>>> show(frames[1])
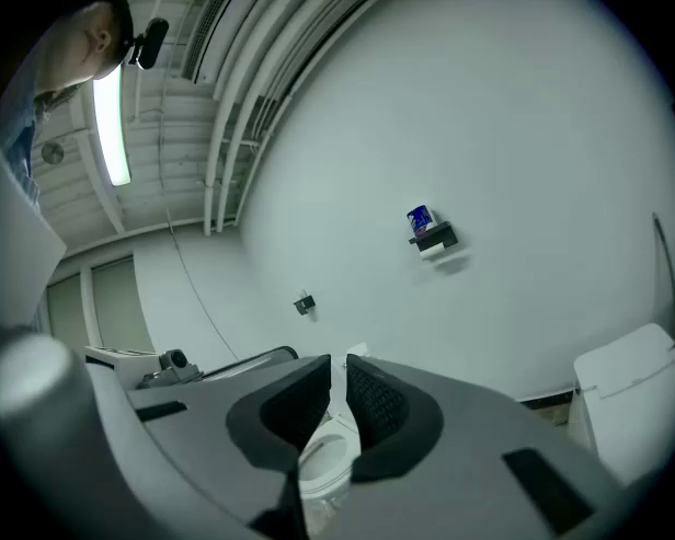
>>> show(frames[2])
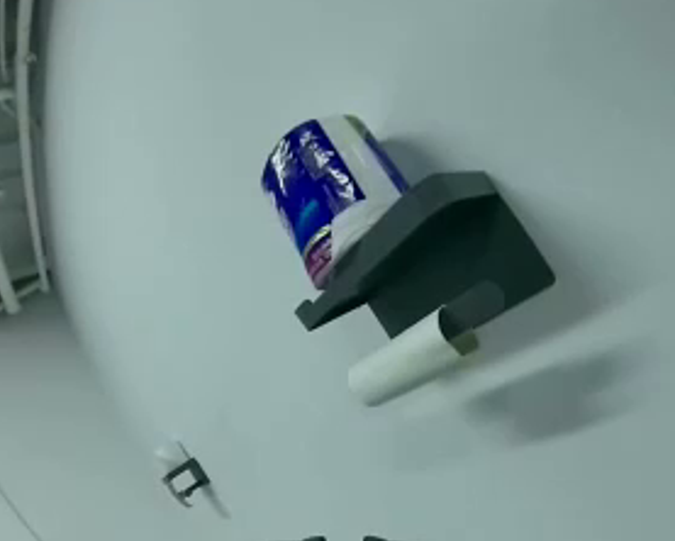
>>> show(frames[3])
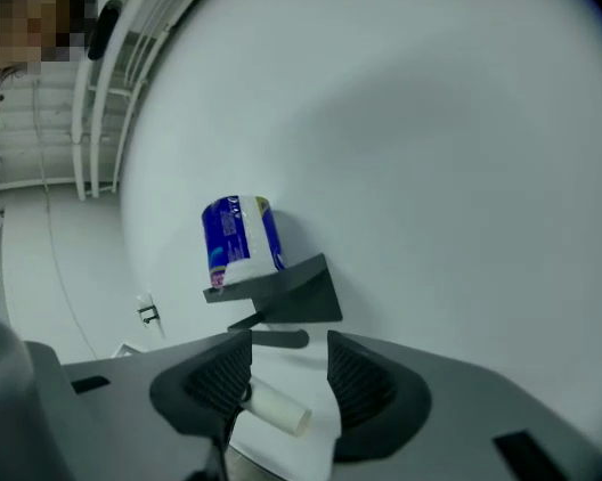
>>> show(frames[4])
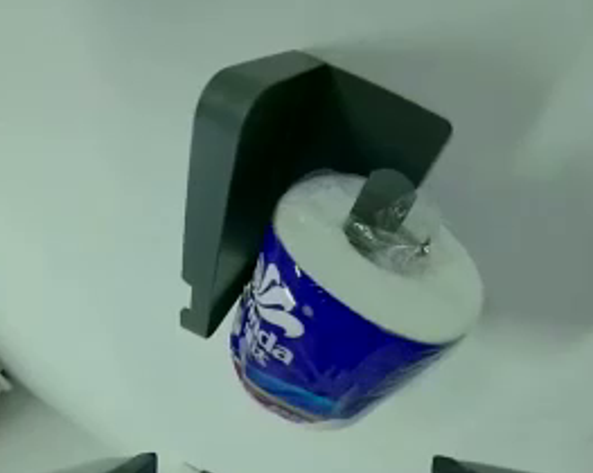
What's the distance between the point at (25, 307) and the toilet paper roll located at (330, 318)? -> 87.0 centimeters.
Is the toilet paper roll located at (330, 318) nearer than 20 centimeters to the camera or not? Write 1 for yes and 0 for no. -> 1
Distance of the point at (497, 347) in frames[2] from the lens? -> 28.9 centimeters.
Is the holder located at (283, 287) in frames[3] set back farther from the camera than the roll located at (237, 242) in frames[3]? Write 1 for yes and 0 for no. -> 0
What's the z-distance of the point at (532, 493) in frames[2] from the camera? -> 28.5 centimeters.
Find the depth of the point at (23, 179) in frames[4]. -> 37.0 centimeters.
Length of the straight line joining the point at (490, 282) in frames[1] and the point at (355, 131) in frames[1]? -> 100.5 centimeters.
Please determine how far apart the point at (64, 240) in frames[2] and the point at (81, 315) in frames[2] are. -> 41.1 centimeters.
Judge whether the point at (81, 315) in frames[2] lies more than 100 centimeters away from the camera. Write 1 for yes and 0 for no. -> 1
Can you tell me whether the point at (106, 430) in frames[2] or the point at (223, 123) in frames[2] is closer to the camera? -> The point at (223, 123) in frames[2].
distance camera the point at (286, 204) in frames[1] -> 133.9 centimeters.
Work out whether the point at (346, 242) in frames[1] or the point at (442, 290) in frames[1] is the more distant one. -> The point at (346, 242) in frames[1].
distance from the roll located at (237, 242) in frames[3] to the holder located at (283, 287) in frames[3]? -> 7.4 centimeters.
